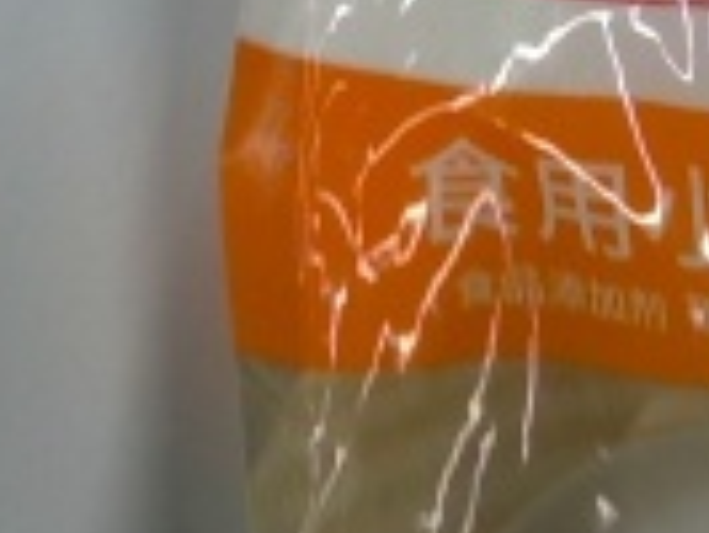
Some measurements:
the bag at (x=621, y=130) depth beyond the point at (x=349, y=269) (centimeters): 2.2
distance from camera to the point at (x=119, y=18) (centimeters): 16.2
the point at (x=535, y=317) depth (centimeters): 14.8
Distance (the point at (x=290, y=391), the bag at (x=621, y=130)) (centimeters): 6.3
